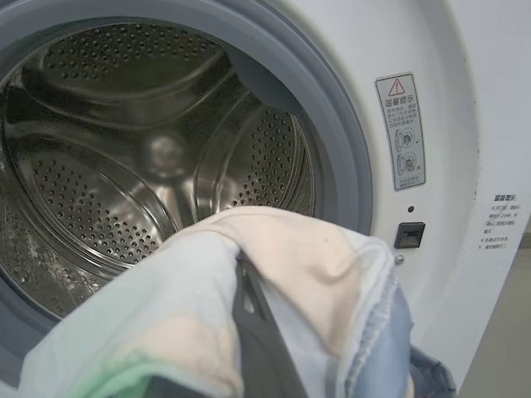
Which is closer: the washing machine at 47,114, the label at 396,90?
The label.
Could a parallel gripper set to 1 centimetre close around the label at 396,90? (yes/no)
No.
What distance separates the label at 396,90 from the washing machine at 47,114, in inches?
19.6 inches.
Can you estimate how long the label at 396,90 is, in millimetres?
85 millimetres.
